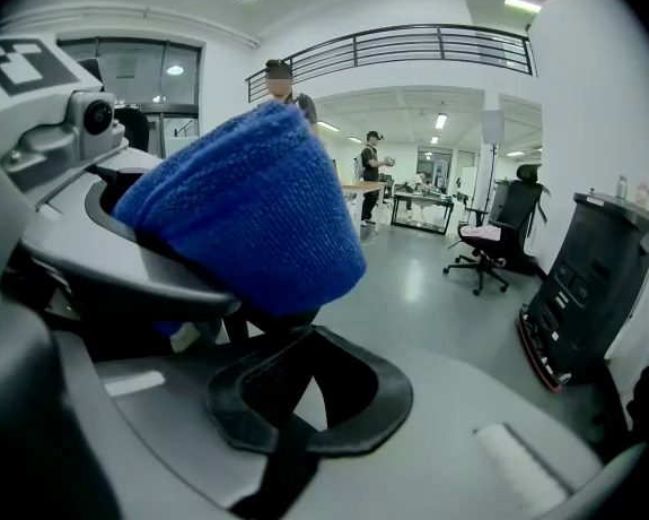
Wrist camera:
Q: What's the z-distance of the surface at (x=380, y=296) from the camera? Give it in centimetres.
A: 135 centimetres.
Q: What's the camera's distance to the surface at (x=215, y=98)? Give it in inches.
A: 103 inches.
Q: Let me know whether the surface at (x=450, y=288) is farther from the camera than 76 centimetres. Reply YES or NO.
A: YES.
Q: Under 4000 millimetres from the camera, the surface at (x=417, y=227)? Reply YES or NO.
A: YES.
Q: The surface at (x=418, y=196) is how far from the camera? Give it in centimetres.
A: 261 centimetres.
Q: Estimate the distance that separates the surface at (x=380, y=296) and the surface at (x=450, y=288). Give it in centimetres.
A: 69 centimetres.
